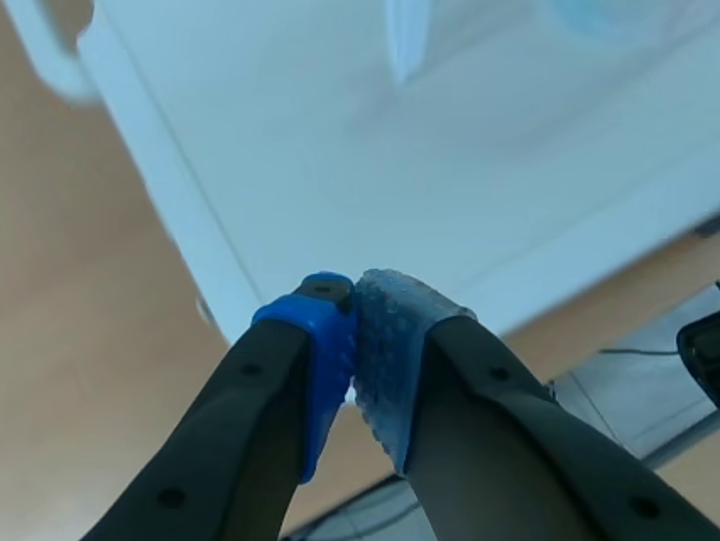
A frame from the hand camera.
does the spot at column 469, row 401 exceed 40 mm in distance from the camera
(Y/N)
Y.
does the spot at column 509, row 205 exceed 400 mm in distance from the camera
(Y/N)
N.
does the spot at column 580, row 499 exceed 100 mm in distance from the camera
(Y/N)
N.
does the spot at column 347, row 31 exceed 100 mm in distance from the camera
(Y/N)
Y.
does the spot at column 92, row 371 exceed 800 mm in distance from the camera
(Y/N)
N.
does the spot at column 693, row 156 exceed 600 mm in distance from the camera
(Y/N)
N.
